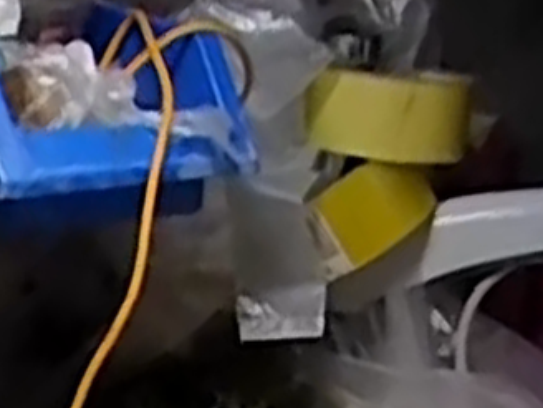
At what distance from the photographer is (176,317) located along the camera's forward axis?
652 mm

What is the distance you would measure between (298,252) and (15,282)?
159 mm

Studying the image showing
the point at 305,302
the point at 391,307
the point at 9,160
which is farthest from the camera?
the point at 391,307

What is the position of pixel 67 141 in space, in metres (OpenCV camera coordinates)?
(-0.081, -0.025, 0.497)

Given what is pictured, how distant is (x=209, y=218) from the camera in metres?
0.614

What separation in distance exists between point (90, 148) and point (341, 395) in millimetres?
221

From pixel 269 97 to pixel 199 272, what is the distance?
96 mm

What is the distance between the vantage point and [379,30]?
667mm

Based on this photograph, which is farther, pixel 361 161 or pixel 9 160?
pixel 361 161

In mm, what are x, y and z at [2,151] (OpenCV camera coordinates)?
(-102, -20, 474)

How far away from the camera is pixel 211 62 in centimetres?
54.9

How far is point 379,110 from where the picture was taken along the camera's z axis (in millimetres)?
621

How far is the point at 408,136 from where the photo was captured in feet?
2.042

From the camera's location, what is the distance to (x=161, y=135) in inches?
20.13

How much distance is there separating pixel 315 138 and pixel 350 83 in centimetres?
3.8

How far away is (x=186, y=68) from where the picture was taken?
54.7 centimetres

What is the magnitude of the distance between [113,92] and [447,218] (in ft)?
0.932

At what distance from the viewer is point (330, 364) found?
0.675 metres

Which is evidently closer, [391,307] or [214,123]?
[214,123]

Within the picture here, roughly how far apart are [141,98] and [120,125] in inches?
1.52

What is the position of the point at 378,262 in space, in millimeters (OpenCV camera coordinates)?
(58, 32, 664)

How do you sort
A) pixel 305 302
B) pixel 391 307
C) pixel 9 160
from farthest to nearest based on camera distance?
pixel 391 307, pixel 305 302, pixel 9 160
